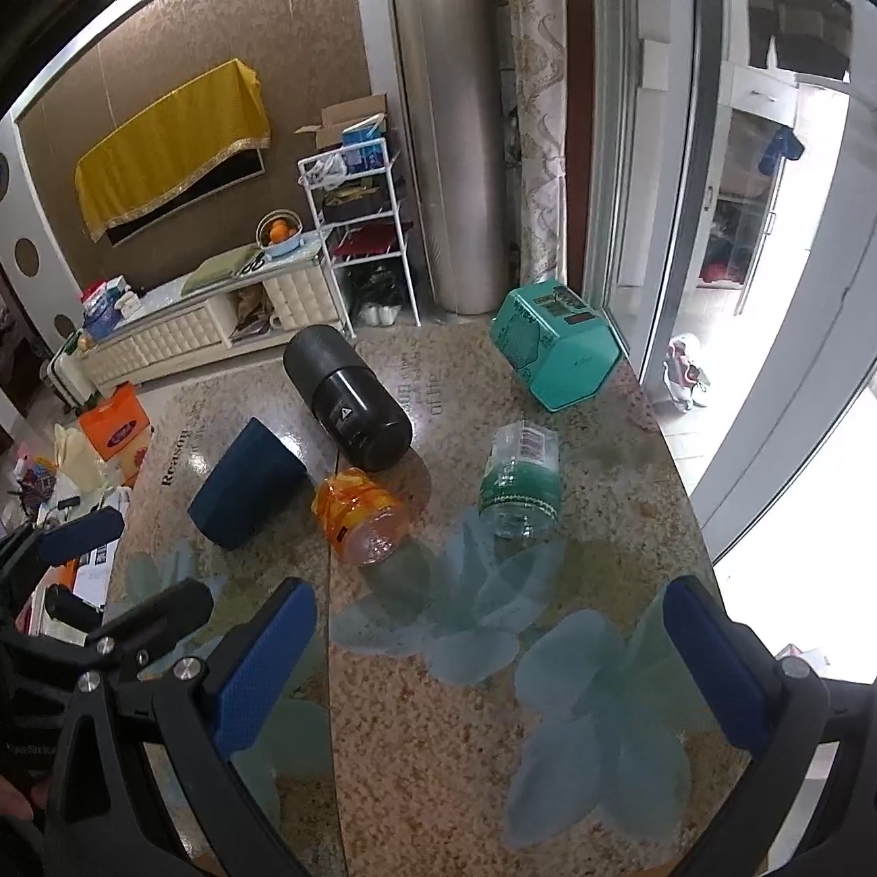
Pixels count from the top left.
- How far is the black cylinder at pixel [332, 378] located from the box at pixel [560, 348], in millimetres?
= 208
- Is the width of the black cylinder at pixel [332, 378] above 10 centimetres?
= No
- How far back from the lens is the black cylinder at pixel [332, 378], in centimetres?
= 35.9
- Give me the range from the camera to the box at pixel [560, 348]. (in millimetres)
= 341
